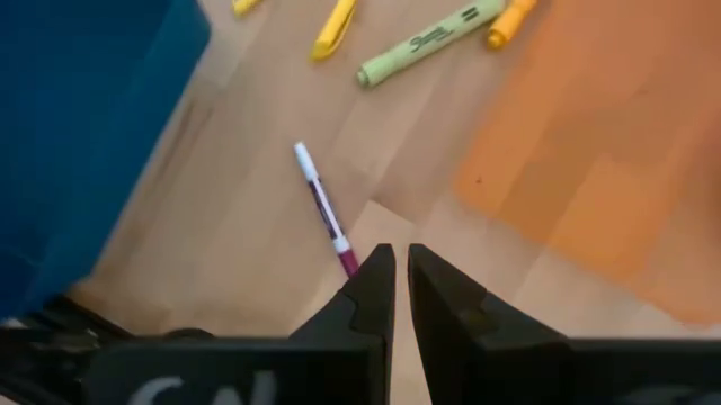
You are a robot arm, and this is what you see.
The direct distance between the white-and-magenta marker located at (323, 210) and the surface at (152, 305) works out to 15.7cm.
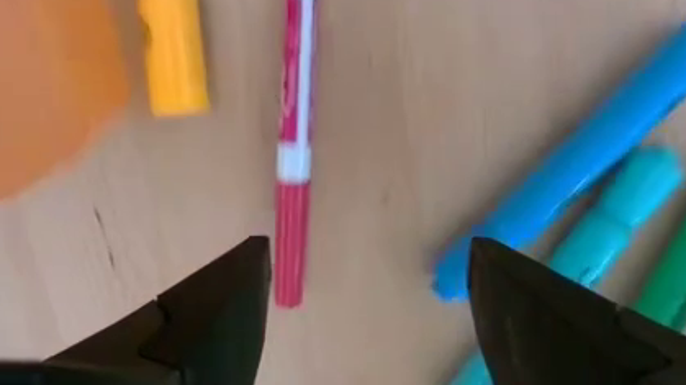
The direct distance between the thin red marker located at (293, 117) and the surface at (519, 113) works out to 7.7cm.
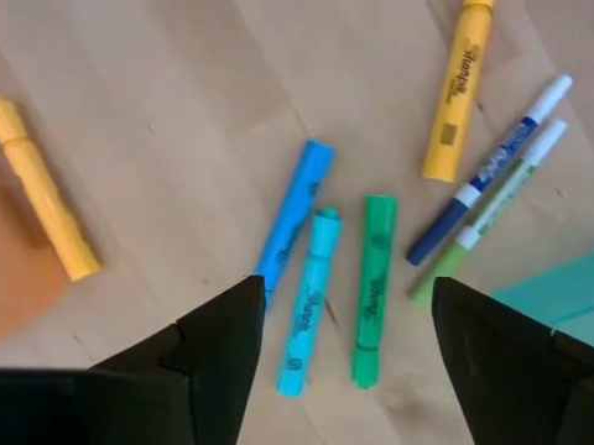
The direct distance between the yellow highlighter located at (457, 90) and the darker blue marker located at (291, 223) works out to 11.8cm.
